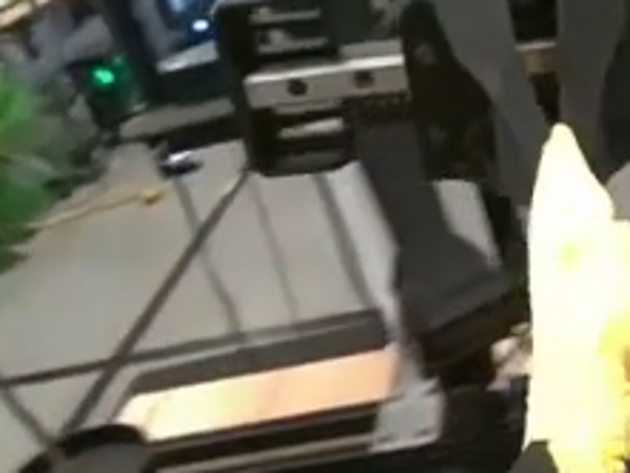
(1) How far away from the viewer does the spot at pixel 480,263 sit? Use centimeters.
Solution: About 66.7 cm from the camera.
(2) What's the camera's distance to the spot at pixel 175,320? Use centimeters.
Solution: 343.0 cm.
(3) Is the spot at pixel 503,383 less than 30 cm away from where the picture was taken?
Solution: No.
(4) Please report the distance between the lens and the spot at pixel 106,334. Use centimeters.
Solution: 354.7 cm.
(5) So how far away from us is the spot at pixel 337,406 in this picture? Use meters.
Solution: The camera is 0.841 m from the spot at pixel 337,406.
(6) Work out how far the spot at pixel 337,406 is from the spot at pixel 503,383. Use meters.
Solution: ~0.190 m
